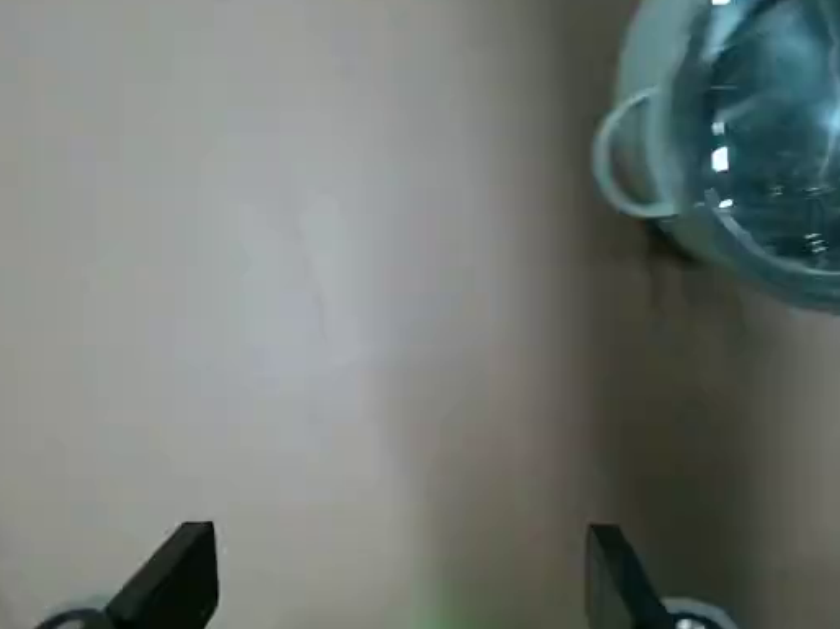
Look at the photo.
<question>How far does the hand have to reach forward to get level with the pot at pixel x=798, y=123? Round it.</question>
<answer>around 9 inches</answer>
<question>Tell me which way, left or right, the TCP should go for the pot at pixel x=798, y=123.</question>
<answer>right</answer>
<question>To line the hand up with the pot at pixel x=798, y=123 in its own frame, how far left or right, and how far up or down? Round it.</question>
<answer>right: 8 inches, up: 5 inches</answer>
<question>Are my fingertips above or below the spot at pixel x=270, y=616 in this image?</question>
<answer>above</answer>
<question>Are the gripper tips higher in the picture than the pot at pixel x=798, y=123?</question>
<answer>no</answer>
